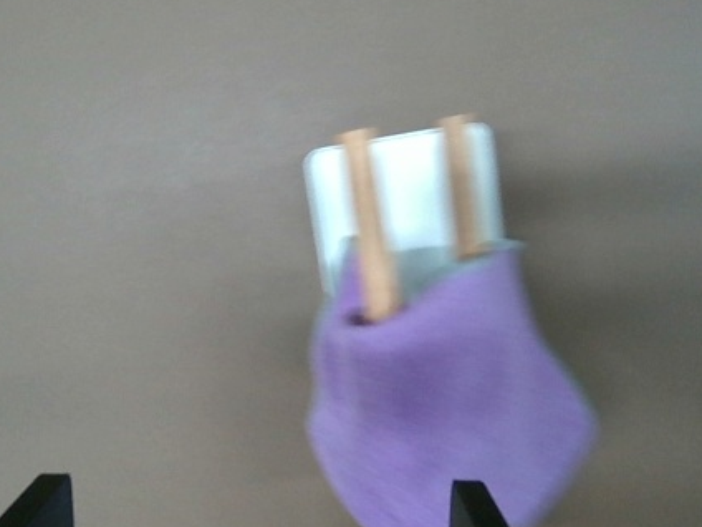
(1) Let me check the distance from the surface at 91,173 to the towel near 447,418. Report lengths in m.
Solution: 0.276 m.
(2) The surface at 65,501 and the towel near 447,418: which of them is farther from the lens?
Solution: The towel near 447,418.
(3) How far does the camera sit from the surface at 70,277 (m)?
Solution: 0.418 m.
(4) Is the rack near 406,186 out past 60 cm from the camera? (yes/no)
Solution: No.
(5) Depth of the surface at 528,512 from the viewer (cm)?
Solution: 29.9 cm.
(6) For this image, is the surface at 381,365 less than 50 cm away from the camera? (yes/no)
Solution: Yes.
